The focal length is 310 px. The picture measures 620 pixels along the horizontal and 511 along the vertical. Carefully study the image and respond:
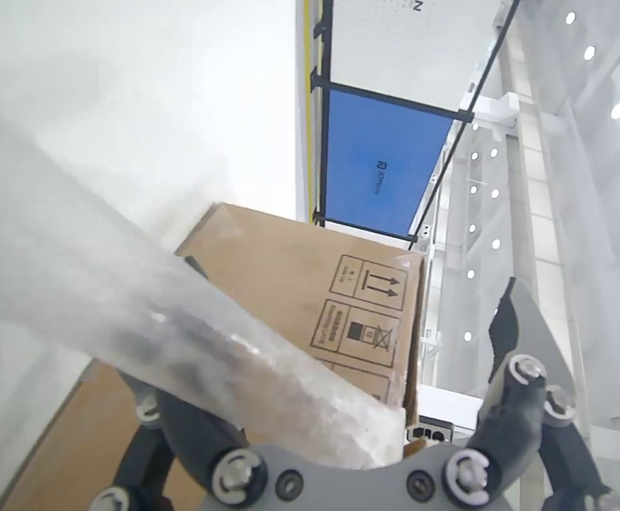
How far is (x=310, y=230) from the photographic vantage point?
245mm

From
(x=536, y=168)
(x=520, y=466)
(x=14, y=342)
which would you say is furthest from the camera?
(x=536, y=168)

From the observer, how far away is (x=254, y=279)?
210 millimetres

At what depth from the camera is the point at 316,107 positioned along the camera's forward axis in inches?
86.33

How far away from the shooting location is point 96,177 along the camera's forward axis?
0.504 feet

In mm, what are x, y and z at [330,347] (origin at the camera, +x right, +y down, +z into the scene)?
(12, 53, 178)

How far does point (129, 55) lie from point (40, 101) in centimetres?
5.0

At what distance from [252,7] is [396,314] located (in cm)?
24.4

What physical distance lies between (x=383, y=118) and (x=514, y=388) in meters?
2.294

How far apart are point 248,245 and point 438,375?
6625 mm

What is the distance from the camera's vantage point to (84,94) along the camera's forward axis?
0.137 metres

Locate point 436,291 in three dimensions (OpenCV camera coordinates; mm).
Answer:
(2705, 783, 6400)

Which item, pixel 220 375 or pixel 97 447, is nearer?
pixel 220 375

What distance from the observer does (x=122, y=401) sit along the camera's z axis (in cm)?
16.5

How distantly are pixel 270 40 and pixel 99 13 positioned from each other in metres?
0.169

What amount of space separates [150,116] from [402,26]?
6.835 ft

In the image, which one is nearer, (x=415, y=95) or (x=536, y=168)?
(x=415, y=95)

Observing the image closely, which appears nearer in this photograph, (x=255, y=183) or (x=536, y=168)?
(x=255, y=183)

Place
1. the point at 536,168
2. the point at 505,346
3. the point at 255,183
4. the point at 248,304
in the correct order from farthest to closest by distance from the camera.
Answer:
the point at 536,168
the point at 255,183
the point at 248,304
the point at 505,346

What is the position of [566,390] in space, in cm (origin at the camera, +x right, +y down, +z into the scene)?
(6.5, 3.5, 6.8)

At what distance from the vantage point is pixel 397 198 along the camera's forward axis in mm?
2585

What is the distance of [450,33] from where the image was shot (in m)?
1.673

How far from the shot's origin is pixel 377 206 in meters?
2.724
